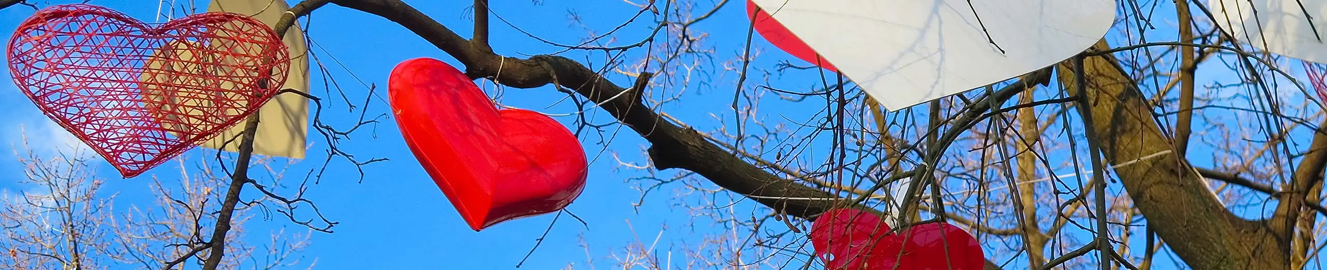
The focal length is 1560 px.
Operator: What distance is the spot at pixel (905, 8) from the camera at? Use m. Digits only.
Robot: 2.088
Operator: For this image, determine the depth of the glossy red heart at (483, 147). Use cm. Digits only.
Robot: 279.4
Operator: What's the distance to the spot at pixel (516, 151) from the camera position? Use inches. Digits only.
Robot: 110.5
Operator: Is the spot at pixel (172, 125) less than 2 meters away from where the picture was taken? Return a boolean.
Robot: false
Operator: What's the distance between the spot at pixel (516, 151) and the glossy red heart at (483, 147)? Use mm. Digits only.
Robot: 60
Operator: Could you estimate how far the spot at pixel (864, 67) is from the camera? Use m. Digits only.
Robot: 2.028
